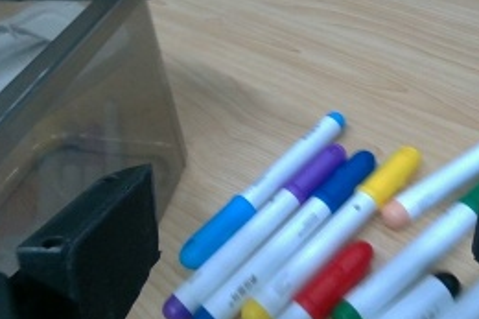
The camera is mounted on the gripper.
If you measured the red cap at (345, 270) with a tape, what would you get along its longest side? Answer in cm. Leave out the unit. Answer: 4.5
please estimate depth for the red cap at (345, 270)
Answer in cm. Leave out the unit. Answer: 19.0
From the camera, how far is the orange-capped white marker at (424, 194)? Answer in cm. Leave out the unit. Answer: 21.4
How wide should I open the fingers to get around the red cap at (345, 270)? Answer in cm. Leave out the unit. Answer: 1.6
